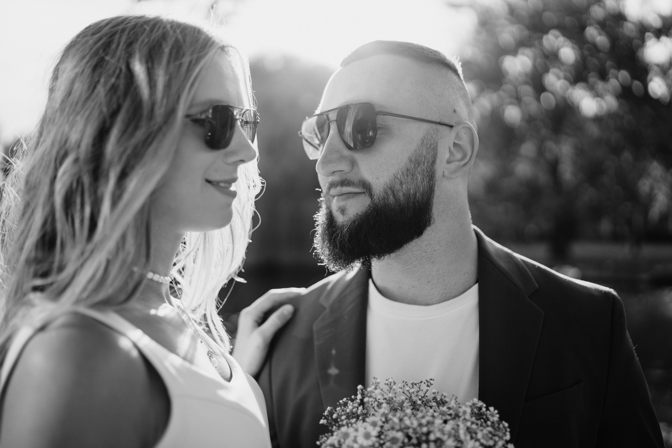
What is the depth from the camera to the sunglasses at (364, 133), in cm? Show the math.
Edges: (308, 158), (451, 123)
True size across the line of sight ≈ 16.6 cm
Size in the image = sqrt((451 - 308)^2 + (158 - 123)^2) = 147 px
Focal length ≈ 650 px
Distance = focal length * true size / size in the image = 650 * 16.6 / 147 = 73.4 cm
